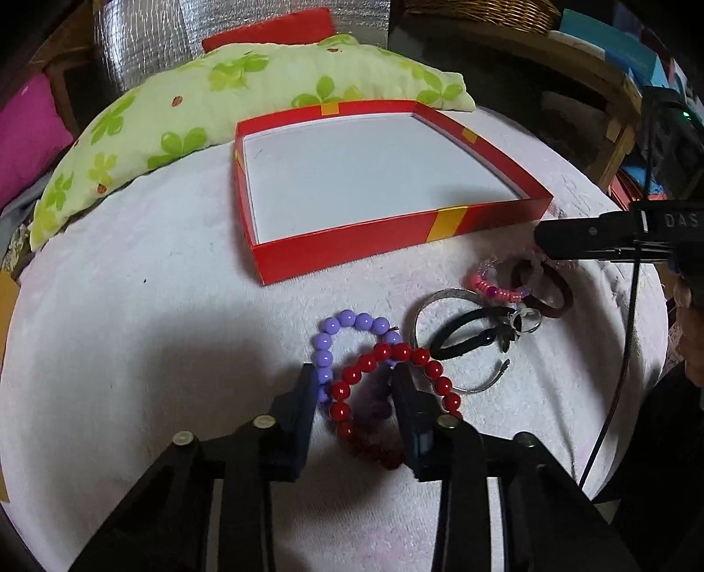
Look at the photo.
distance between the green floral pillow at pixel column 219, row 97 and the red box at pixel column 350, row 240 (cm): 34.0
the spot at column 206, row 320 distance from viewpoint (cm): 15.3
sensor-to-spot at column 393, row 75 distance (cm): 33.0
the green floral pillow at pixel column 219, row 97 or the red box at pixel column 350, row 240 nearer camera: red box
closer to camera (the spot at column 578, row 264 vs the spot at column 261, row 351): spot at column 261, row 351
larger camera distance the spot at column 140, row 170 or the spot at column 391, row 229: spot at column 140, row 170
